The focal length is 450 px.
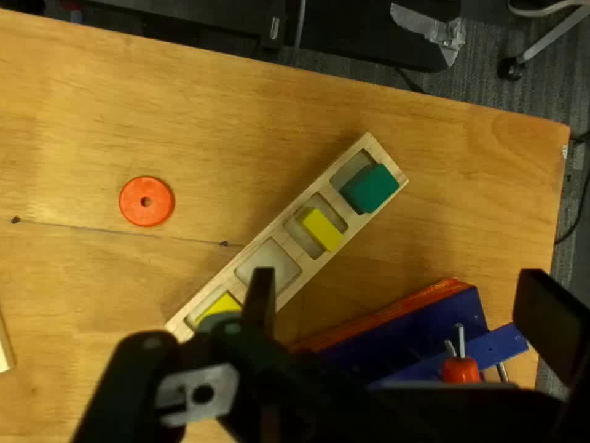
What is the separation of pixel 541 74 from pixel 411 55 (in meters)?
1.170

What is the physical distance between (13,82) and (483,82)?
4.328 ft

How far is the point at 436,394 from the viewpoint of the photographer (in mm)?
92

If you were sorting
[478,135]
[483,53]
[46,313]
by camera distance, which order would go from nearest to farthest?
[46,313] → [478,135] → [483,53]

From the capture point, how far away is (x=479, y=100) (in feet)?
4.407

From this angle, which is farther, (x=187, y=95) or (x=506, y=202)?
(x=506, y=202)

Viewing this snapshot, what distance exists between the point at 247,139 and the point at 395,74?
993 mm

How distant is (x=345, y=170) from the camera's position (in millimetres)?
355

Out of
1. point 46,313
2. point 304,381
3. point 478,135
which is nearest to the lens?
point 304,381

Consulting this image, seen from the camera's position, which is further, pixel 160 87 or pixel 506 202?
pixel 506 202

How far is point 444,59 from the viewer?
18.12 inches

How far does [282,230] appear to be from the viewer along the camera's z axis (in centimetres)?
34.4

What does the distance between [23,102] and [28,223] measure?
0.272 feet

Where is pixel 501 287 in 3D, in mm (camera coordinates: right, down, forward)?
(181, 58, 390)

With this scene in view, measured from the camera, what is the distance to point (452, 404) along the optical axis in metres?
0.089

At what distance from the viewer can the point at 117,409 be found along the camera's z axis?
8.6 centimetres

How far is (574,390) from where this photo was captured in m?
0.083

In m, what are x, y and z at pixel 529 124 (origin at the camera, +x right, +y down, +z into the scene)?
(0.206, -0.085, 0.390)

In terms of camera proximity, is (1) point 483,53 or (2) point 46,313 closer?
(2) point 46,313

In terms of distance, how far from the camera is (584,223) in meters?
1.428

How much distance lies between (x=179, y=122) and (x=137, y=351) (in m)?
0.261

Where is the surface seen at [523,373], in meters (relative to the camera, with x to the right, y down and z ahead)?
(0.210, 0.139, 0.406)

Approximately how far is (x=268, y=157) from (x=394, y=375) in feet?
0.597
